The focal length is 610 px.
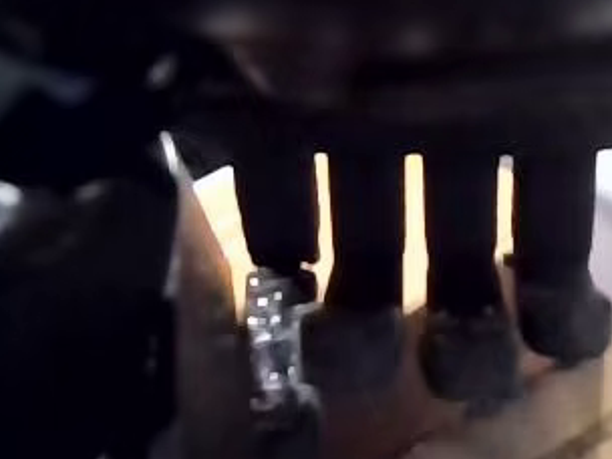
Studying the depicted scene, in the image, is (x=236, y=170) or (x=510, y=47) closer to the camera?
(x=510, y=47)

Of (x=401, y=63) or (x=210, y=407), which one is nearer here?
(x=401, y=63)

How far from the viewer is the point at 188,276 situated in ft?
0.292

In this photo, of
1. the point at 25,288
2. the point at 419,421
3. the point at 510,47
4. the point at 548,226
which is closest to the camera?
the point at 510,47

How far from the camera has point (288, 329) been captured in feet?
0.355

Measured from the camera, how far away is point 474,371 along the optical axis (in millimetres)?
104

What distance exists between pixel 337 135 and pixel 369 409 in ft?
0.285

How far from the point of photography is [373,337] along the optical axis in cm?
10.6

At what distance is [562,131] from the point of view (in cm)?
6.7

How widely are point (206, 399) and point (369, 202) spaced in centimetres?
4.5

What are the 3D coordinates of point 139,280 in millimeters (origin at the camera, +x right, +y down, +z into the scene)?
(-22, 7, 84)

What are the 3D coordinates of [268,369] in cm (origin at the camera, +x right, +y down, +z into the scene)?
(-0.6, 2.4, 10.4)

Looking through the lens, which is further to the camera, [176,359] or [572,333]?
[572,333]

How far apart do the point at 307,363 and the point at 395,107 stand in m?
0.055

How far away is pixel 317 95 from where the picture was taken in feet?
0.207

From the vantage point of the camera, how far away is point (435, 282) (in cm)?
11.1

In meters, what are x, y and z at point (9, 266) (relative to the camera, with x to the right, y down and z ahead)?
(-0.033, 0.004, 0.073)

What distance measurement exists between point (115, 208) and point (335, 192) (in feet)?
0.132

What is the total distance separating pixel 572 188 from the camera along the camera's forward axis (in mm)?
99

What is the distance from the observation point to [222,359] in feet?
0.287

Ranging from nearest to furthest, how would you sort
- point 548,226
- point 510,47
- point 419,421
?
point 510,47, point 548,226, point 419,421

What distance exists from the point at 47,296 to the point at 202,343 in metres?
0.020
